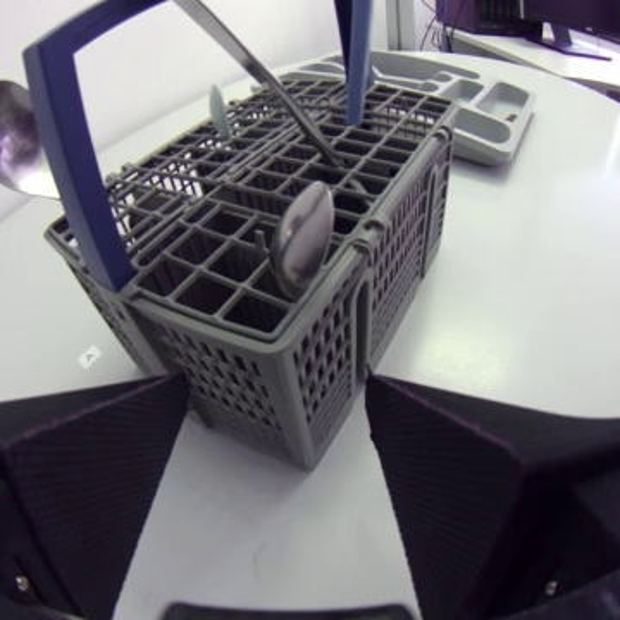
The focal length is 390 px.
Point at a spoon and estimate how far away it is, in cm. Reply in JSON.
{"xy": [303, 233], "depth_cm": 11.0}
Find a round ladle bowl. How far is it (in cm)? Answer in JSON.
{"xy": [7, 128], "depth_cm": 12.9}
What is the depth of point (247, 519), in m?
0.17
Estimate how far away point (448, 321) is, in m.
0.24
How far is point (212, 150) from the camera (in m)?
0.20
